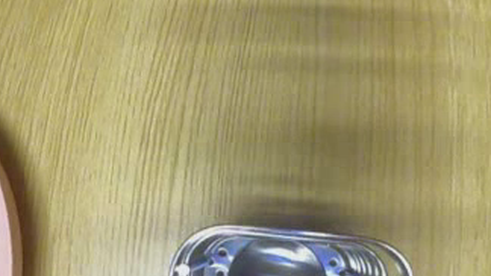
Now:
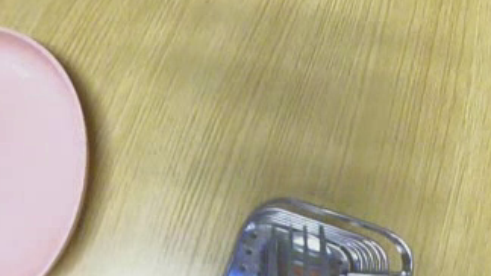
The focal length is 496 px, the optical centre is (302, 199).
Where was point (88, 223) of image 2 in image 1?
[36, 274]
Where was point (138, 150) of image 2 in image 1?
[72, 181]
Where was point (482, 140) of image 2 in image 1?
[477, 78]
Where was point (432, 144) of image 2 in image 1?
[418, 95]
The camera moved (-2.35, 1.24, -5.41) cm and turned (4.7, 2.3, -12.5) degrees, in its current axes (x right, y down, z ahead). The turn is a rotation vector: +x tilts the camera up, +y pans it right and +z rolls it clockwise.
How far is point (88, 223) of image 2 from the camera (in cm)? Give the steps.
Same point in image 1: (36, 274)
Lens distortion: too large to triangulate
Depth by eye ≈ 27.3 cm
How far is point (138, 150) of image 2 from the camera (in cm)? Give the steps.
Same point in image 1: (72, 181)
Lens distortion: too large to triangulate
Depth by eye ≈ 28.6 cm
